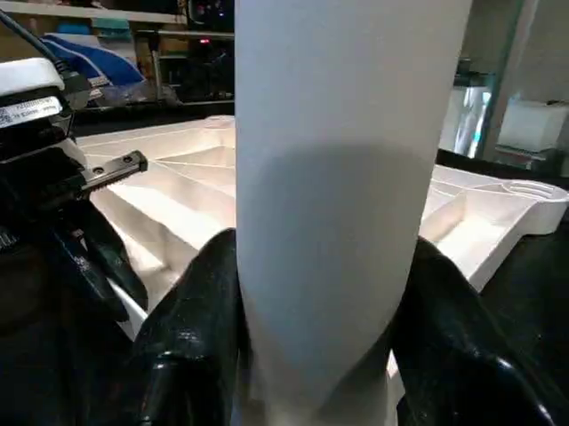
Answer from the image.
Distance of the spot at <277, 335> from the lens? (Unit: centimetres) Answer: 6.6
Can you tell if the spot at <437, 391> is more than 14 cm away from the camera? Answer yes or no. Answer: No.
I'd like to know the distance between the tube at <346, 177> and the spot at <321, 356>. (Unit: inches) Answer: 1.4
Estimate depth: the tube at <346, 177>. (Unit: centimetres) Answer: 5.1
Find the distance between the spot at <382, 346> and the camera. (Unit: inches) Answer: 2.8
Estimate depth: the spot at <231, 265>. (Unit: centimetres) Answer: 7.0
